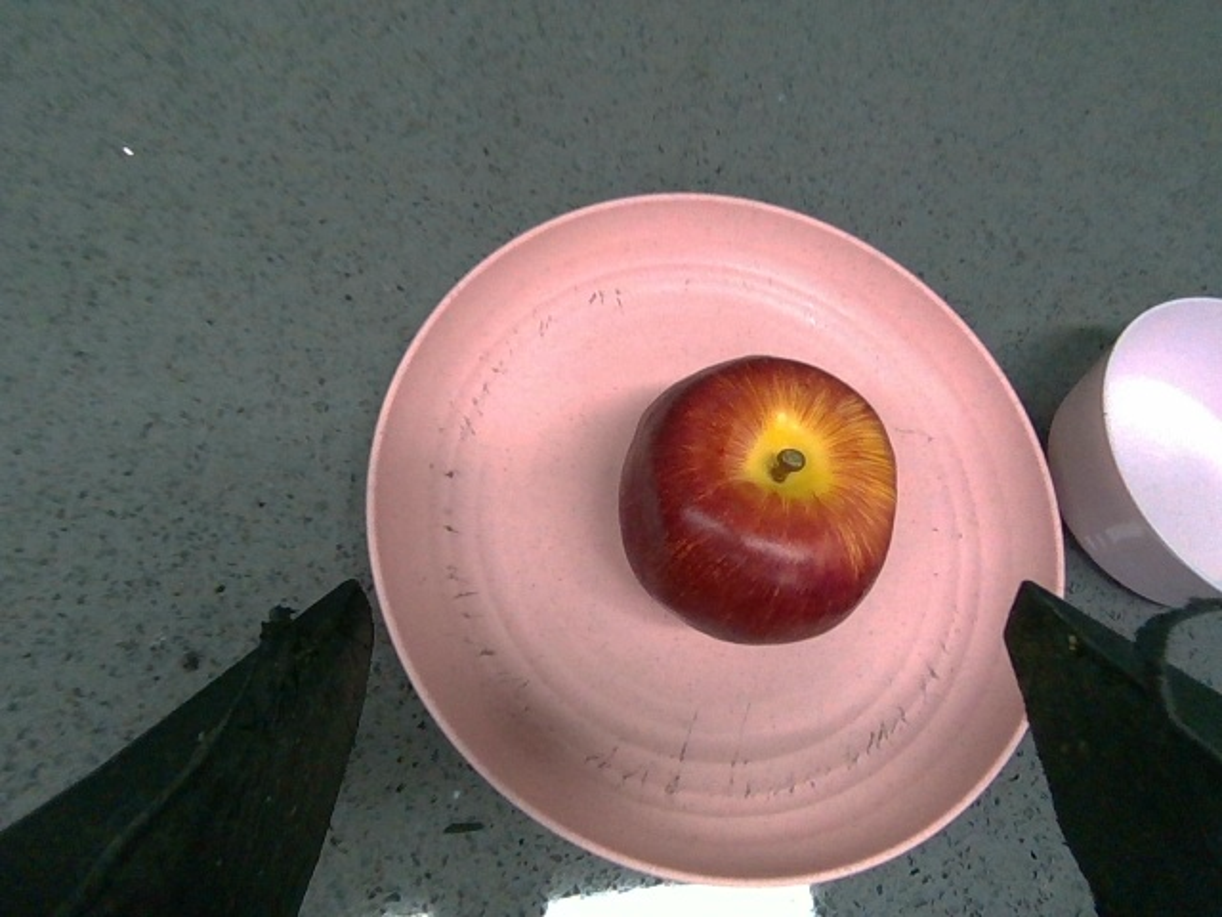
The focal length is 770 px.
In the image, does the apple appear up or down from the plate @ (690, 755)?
up

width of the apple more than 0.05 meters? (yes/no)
yes

